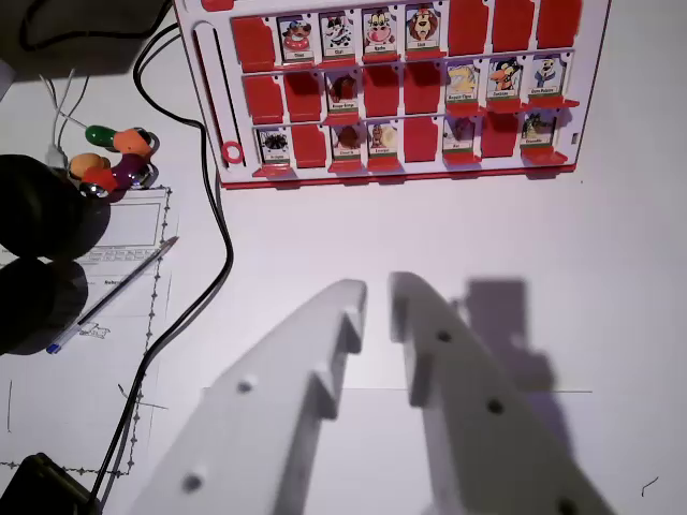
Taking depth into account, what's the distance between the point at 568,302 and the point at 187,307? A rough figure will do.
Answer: Roughly 311 mm.
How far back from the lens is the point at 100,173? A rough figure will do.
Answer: Roughly 337 mm.
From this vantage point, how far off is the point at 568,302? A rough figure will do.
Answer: Roughly 291 mm.
